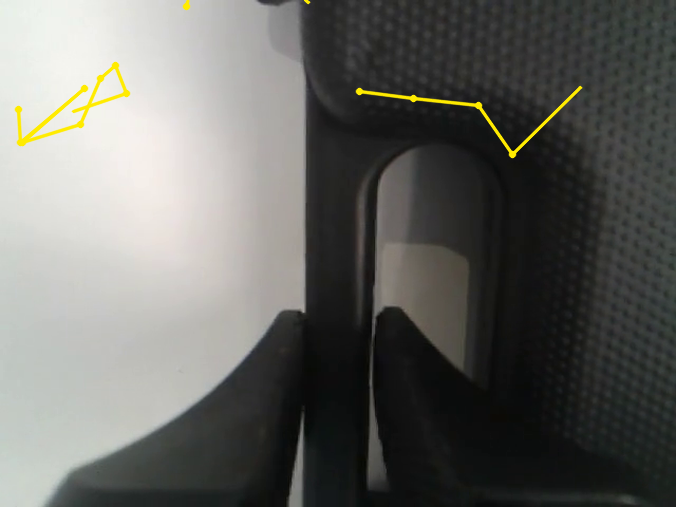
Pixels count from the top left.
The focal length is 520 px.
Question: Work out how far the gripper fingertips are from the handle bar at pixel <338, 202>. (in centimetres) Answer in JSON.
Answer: {"value_cm": 4.2}

